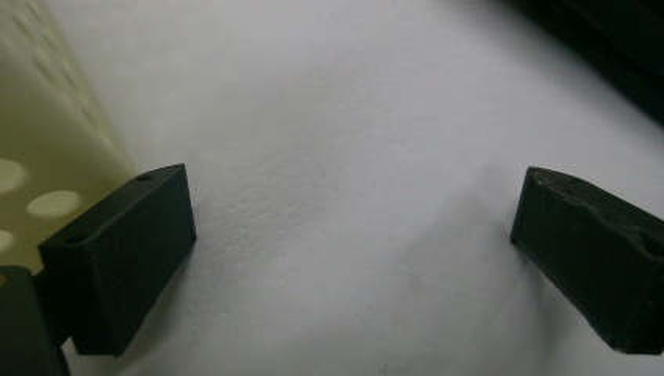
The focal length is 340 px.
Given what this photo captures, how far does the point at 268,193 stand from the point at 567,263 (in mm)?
77

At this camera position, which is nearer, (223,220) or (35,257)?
(35,257)

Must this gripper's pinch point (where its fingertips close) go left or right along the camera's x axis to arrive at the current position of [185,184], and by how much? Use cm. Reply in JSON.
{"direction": "left", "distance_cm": 4.1}

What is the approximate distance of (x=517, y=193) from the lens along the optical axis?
104mm

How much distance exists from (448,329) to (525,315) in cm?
2.1

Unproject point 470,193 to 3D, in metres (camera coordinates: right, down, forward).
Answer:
(0.042, 0.002, 0.103)

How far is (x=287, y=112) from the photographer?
11.5 centimetres

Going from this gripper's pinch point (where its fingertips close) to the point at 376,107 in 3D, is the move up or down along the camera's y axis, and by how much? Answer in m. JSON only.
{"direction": "up", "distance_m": 0.023}

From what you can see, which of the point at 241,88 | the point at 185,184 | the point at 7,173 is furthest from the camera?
the point at 241,88

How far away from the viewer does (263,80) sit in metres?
0.12

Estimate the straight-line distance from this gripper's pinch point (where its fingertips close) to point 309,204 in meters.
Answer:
0.02

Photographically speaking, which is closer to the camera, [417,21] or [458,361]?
[458,361]

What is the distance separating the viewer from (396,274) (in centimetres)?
9.3

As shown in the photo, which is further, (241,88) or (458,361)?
(241,88)

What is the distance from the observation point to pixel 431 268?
0.307 ft

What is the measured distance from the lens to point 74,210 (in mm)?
76

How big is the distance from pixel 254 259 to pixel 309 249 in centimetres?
1.5

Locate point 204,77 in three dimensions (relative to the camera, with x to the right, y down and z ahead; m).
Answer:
(-0.046, -0.039, 0.121)

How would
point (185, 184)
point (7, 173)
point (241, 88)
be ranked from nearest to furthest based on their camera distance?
point (7, 173) → point (185, 184) → point (241, 88)

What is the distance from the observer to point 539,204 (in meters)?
0.08

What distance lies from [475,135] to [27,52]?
0.12 meters

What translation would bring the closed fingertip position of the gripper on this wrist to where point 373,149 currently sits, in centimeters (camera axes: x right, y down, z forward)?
(0.9, -0.8, 0.2)

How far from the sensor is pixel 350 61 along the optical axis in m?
0.12

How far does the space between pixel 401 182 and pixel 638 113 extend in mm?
91

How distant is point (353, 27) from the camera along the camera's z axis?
13.3 centimetres

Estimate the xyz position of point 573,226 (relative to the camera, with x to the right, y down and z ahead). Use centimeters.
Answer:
(4.8, 0.8, 6.7)

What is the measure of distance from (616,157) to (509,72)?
45 mm
